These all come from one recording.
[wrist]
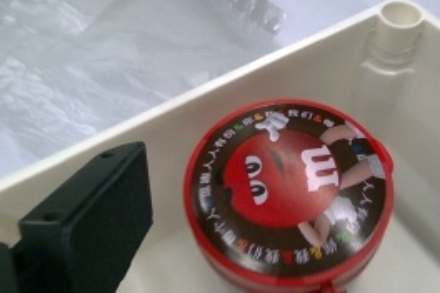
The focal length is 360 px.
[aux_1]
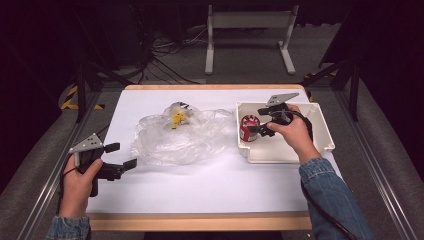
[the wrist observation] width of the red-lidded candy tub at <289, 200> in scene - 6.4 cm.
